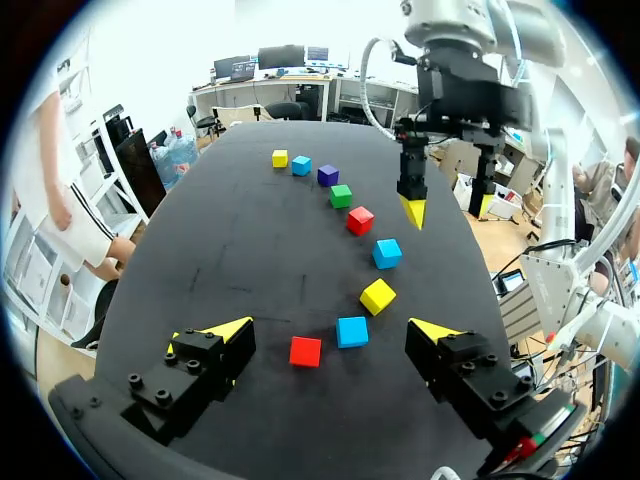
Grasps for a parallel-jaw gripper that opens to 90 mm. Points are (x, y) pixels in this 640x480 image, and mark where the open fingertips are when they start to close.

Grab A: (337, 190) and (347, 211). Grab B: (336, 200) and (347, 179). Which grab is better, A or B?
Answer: A

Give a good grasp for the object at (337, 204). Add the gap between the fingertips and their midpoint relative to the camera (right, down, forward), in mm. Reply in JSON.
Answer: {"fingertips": [[325, 202], [352, 198]], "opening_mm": 54, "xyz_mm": [18, -81, 381]}

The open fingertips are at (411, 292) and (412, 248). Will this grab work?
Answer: No

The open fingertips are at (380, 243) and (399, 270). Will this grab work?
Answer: Yes

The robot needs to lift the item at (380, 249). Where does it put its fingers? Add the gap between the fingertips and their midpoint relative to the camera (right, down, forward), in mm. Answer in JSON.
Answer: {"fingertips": [[370, 243], [394, 274]], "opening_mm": 61, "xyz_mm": [78, 21, 307]}

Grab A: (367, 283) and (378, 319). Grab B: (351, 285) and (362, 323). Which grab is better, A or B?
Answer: A

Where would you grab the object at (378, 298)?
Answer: [[357, 282], [390, 322]]

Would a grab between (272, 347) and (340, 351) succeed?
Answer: No

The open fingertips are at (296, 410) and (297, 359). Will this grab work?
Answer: No

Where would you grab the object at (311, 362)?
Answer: [[283, 351], [328, 356]]

